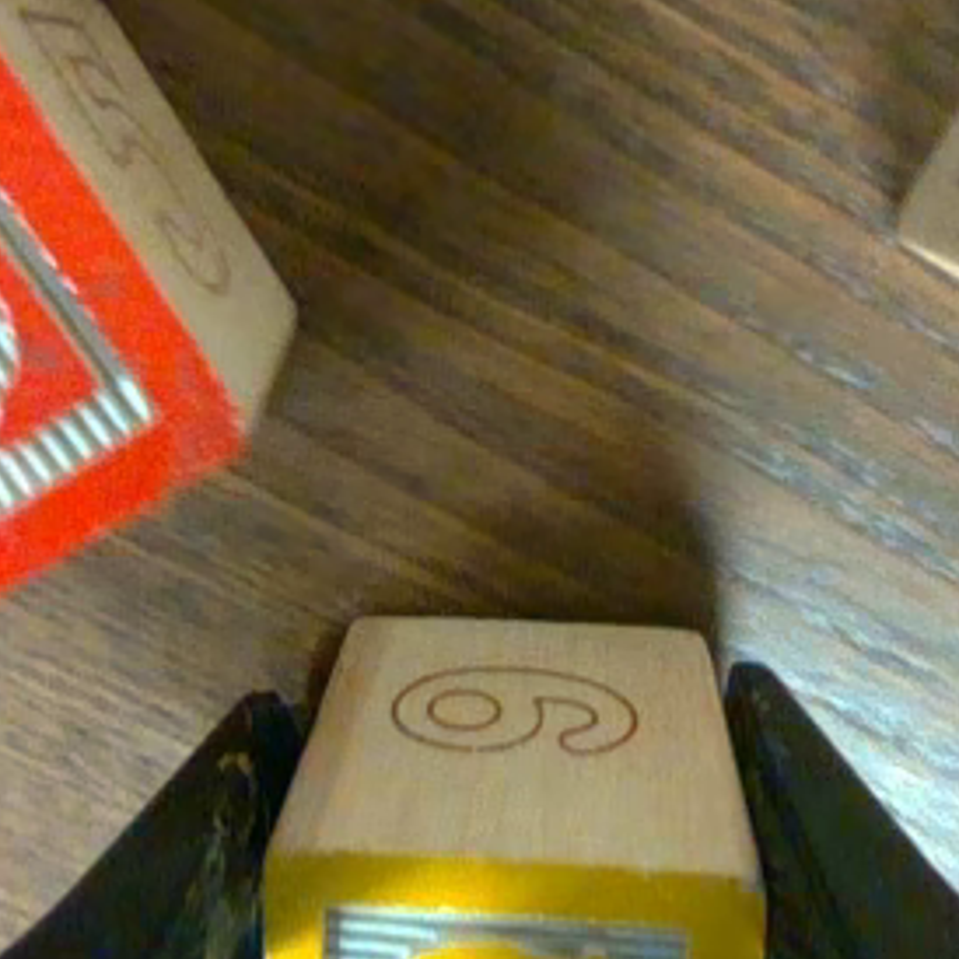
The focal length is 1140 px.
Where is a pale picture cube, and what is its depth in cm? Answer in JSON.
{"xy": [512, 838], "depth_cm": 7.0}
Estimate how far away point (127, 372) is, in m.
0.061
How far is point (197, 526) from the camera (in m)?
0.097
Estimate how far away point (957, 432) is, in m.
0.098
